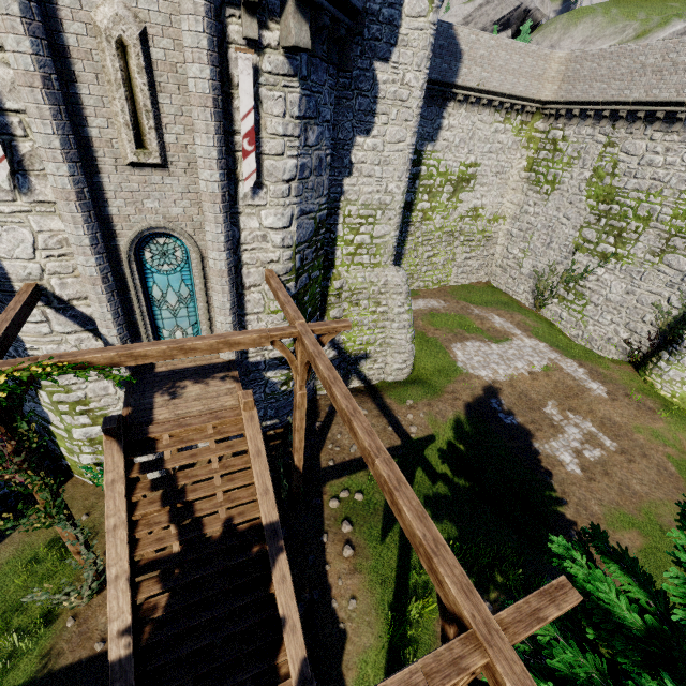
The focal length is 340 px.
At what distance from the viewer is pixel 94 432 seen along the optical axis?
11.1 m

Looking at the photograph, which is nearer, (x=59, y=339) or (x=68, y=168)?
(x=68, y=168)

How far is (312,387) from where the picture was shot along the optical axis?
16.2 meters

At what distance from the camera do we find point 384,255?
15930 mm

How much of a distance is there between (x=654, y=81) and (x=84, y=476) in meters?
32.4

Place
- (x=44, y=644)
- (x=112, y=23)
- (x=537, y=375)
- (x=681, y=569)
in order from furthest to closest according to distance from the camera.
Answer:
(x=537, y=375) → (x=681, y=569) → (x=44, y=644) → (x=112, y=23)

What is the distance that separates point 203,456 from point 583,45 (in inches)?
2816

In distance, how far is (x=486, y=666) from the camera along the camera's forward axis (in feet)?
10.7

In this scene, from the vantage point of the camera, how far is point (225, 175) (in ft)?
27.4

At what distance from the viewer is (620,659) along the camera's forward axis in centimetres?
466

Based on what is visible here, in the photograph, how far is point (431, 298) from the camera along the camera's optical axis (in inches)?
1013

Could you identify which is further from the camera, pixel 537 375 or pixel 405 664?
pixel 537 375

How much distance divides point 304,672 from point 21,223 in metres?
11.3

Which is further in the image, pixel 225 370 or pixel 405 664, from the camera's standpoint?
pixel 225 370

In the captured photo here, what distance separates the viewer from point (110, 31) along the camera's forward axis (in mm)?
6535

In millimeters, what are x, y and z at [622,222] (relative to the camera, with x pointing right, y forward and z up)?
(16968, 20844, 7328)

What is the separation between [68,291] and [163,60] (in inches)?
229

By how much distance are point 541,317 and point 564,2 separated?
8335cm

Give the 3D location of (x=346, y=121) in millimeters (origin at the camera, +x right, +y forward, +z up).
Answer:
(134, 12273, 7920)

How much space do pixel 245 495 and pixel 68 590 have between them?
5.52 meters

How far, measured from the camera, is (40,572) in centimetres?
1002

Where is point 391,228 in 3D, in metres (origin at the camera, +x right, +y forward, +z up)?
(2.18, 15.34, 5.10)

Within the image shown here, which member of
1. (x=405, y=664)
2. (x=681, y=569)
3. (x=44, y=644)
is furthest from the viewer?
(x=681, y=569)
